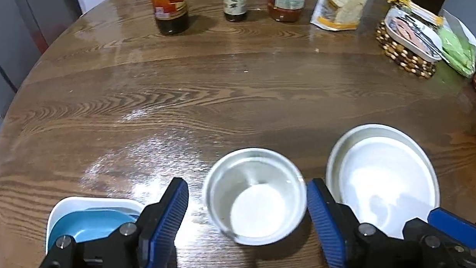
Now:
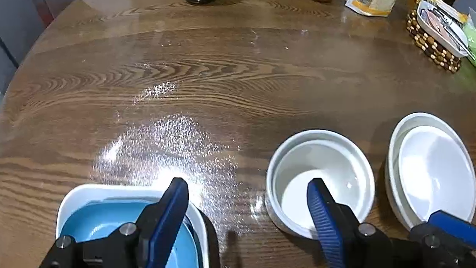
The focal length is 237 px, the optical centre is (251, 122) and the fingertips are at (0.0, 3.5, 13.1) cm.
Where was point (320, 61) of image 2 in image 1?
[280, 81]
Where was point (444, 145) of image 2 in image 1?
[398, 155]
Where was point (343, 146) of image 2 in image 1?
[282, 165]
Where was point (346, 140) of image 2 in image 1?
[284, 158]
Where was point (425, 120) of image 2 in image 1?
[377, 131]
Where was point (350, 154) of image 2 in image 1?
[288, 171]
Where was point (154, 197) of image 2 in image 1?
[128, 208]
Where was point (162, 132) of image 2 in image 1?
[134, 153]
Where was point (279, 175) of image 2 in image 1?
[229, 190]
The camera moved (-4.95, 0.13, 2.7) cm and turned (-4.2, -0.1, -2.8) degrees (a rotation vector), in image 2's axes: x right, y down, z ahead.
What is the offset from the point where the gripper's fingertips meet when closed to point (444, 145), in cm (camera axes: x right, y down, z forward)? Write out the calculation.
In image 1: (398, 155)
Lens distortion: too large to triangulate
Depth ≈ 20.1 cm
Right of the camera ≈ 21.8 cm
Down from the camera ≈ 2.6 cm
Offset = (right, down, depth) - fingertips = (21.8, 2.6, 20.1) - (0.0, 3.5, 13.1) = (21.8, -0.9, 7.0) cm
Between the fingers? no
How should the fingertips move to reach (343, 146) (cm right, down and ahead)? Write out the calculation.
In image 1: (282, 165)
Lens distortion: too large to triangulate
Depth ≈ 17.9 cm
Right of the camera ≈ 7.4 cm
Down from the camera ≈ 2.0 cm
Offset = (right, down, depth) - fingertips = (7.4, 2.0, 17.9) - (0.0, 3.5, 13.1) = (7.4, -1.5, 4.8) cm
Between the fingers? no
